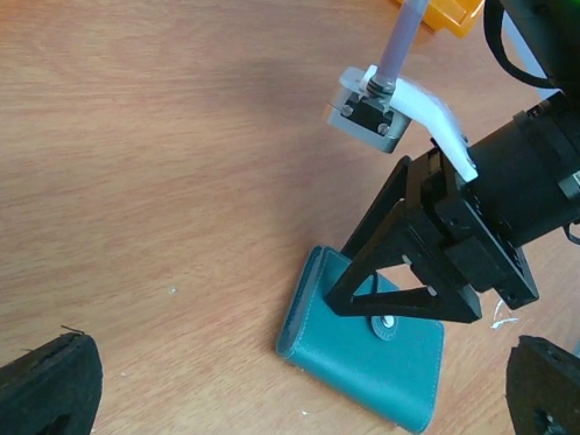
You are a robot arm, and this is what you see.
Query: From where this photo was taken, how far away is the spot at pixel x=521, y=429? Answer in a sentence.
Result: I'd estimate 8.9 cm.
Query: what is the distance from camera to the spot at pixel x=475, y=33 minus the distance to the spot at pixel x=9, y=232
Tell me briefly.
Result: By about 39.8 cm.
Query: What depth does the camera see the spot at pixel x=365, y=399 at? Tell me briefly.
Result: About 25.9 cm.
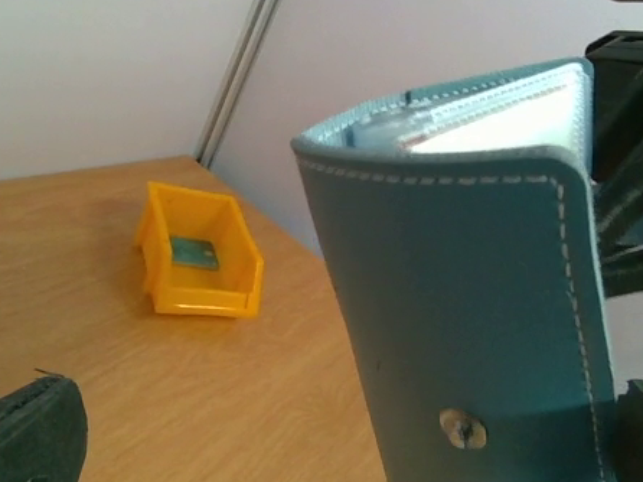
Query: From where this photo was taken, how far away is the spot at pixel x=240, y=52? Answer in a sentence.
Result: I'd estimate 91.9 cm.
Query: what is the distance from camera to the spot at pixel x=214, y=75 minus the distance to the spot at pixel x=238, y=413
Tell me briefly.
Result: By about 33.7 cm.
Query: What depth does the camera see the spot at pixel x=317, y=383 at? Tell me briefly.
Result: About 66.7 cm.
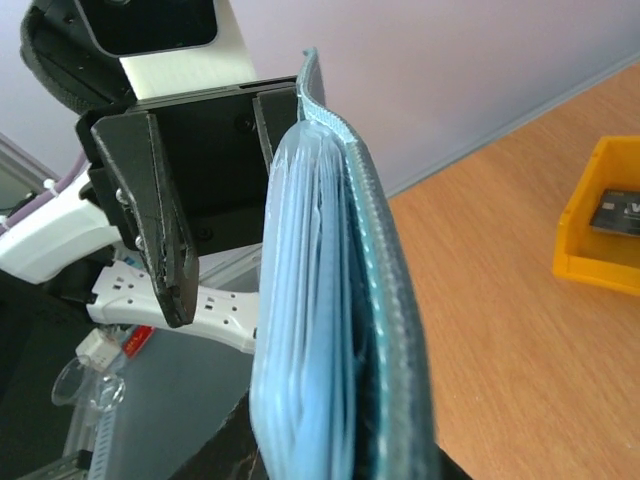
Query: From where this photo was taken, how far away is the spot at pixel x=439, y=426? Answer in a sentence.
Result: I'd estimate 44.8 cm.
Query: what is the distance from camera to the spot at pixel x=78, y=242 minus the distance to the spot at pixel x=55, y=88
Tell me briefly.
Result: By about 12.7 cm.
Query: What depth does the camera see the spot at pixel x=204, y=130 at? Tell me briefly.
Result: About 15.1 cm.
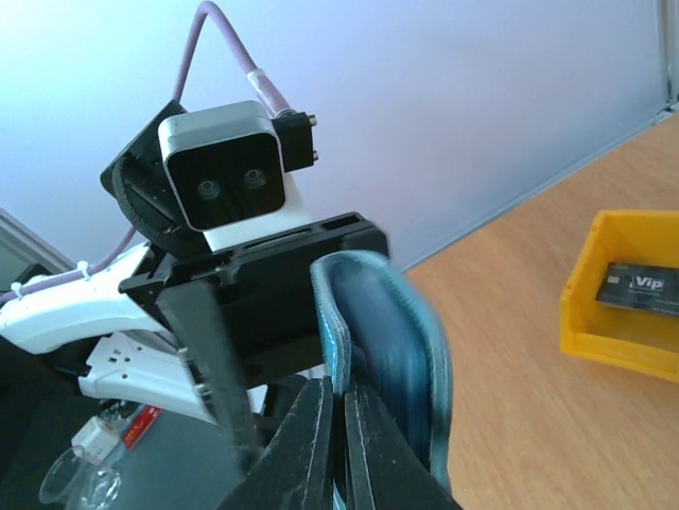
Query: From where this photo was taken, how far away is the spot at pixel x=142, y=62? Answer in a sentence.
Result: I'd estimate 53.6 cm.
Query: what is the distance from camera to the spot at pixel x=154, y=54 minus the distance to the spot at pixel x=381, y=324
Tell me briefly.
Result: By about 43.3 cm.
Query: What depth does the camera see the spot at pixel x=562, y=265 at? Tell me briefly.
Result: About 57.5 cm.
